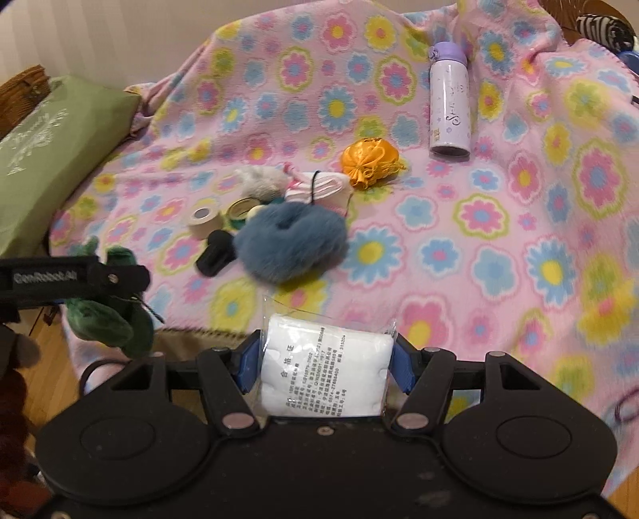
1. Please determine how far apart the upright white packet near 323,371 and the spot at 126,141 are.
about 70.0 cm
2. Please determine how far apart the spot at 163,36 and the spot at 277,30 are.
about 28.1 cm
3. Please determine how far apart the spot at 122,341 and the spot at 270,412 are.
about 12.1 cm
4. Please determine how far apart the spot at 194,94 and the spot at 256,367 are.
about 55.4 cm
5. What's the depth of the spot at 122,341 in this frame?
about 15.6 cm
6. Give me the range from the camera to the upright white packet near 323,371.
about 11.2 cm
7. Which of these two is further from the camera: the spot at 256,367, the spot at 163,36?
the spot at 163,36
